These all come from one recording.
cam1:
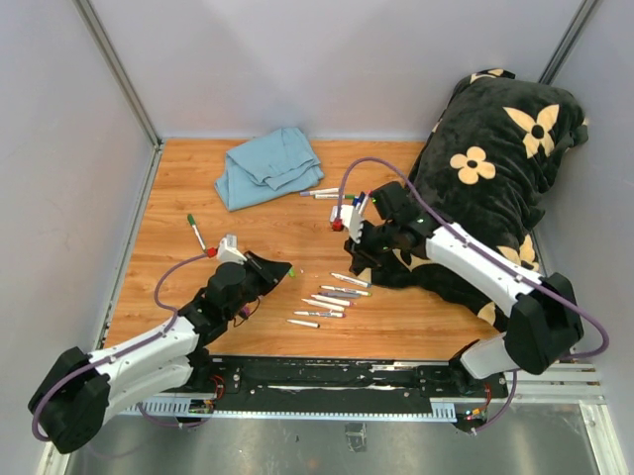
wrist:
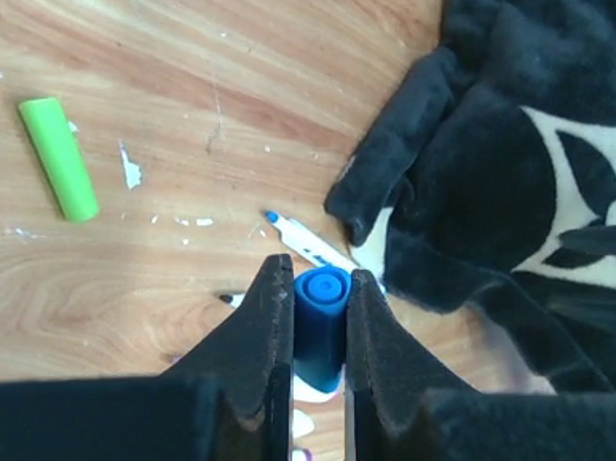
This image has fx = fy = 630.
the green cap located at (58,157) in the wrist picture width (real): 1.3 centimetres
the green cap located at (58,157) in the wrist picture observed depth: 19.8 centimetres
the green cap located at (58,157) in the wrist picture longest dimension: 4.1 centimetres
